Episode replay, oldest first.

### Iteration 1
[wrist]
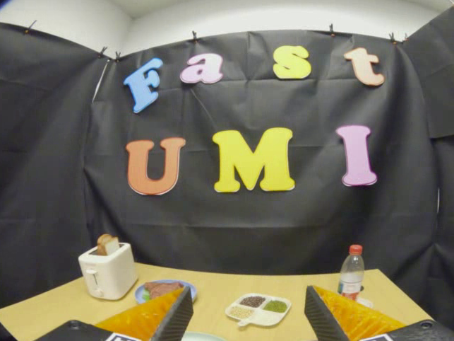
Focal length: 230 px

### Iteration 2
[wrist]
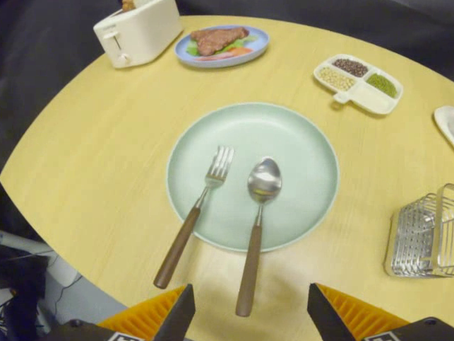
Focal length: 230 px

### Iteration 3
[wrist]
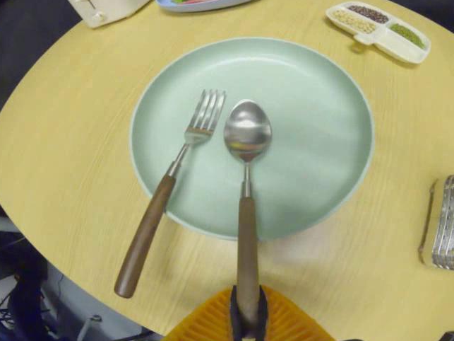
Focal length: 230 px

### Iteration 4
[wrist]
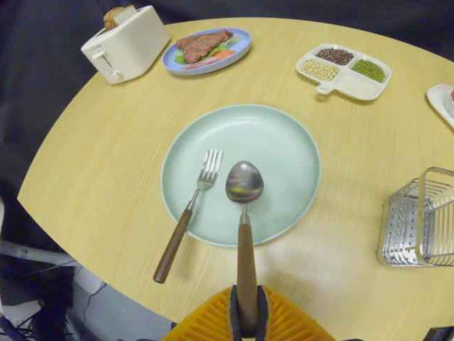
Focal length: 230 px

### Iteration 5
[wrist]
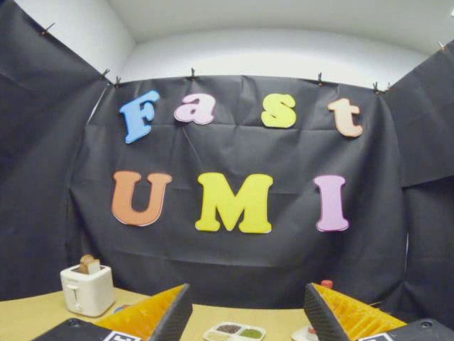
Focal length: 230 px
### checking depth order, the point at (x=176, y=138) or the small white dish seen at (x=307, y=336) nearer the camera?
I'd say the small white dish seen at (x=307, y=336).

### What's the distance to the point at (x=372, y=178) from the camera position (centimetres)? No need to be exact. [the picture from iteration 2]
Somewhere near 26 cm.

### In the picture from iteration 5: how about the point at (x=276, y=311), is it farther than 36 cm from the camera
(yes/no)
yes

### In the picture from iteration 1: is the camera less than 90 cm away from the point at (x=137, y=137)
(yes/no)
no

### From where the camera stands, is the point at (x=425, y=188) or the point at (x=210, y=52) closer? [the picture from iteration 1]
The nearer one is the point at (x=425, y=188).

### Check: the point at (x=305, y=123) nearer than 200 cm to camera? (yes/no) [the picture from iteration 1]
yes

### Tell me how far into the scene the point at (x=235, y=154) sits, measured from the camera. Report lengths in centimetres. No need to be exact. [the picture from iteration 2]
Estimated at 30 cm.

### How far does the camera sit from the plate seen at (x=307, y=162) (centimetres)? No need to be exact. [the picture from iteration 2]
28 cm, roughly.

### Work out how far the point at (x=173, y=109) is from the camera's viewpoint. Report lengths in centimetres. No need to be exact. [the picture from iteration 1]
Estimated at 112 cm.

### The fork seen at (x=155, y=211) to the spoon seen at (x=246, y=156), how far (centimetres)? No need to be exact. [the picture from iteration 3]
Around 8 cm, point to point.

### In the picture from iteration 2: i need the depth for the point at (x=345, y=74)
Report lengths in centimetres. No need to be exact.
Approximately 35 cm.

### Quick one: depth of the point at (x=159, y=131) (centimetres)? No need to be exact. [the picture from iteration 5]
Its depth is about 126 cm.

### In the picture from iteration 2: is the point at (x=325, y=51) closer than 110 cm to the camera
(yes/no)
yes

